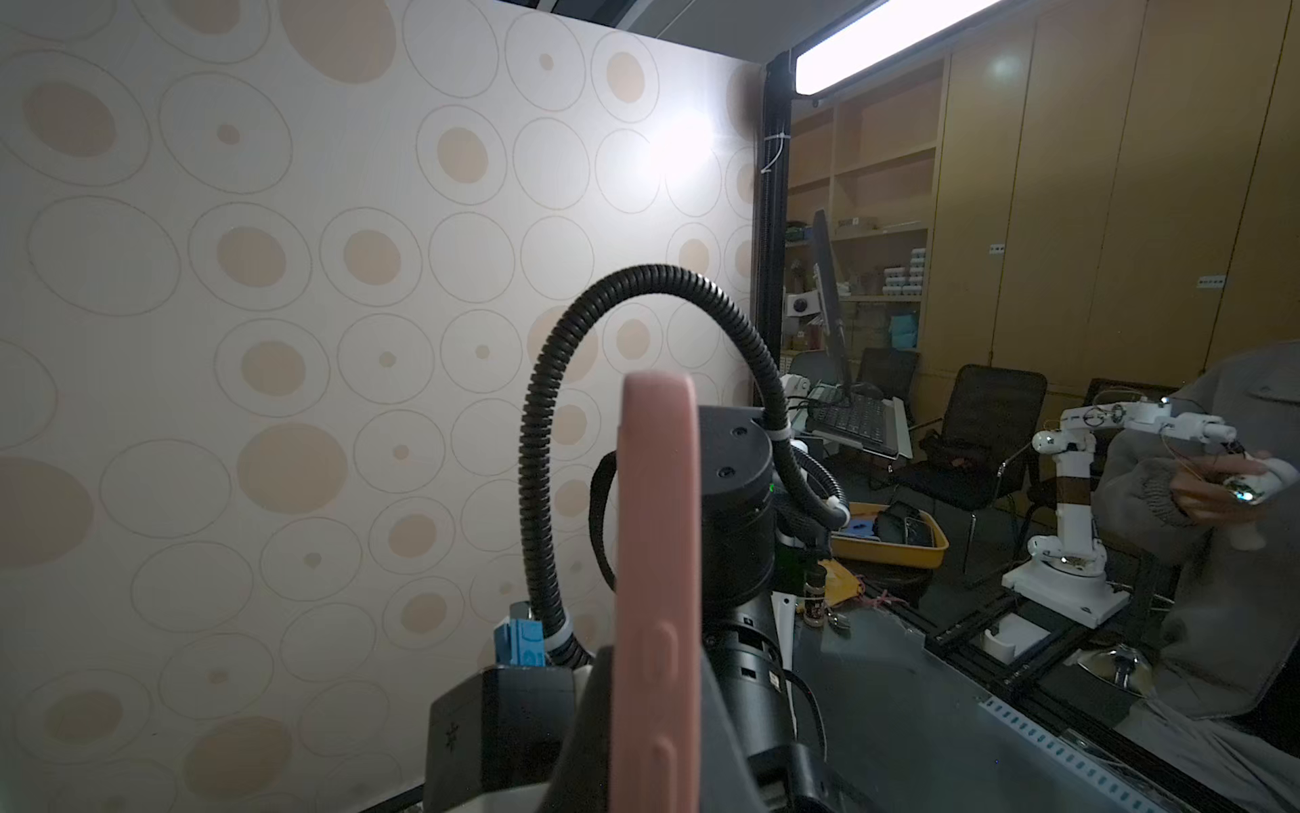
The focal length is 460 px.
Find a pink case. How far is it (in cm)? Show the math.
Location: (657, 631)
Opposite edges: (617, 591), (699, 593)
Apparent size = sqrt((699 - 617)^2 + (593 - 591)^2) = 82 px
Actual size ≈ 1.2 cm
Distance from the camera = focal length * actual size / apparent size = 460 * 1.2 / 82 = 6.7 cm
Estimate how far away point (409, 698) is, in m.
0.650
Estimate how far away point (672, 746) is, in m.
0.063
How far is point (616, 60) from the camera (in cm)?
62.0
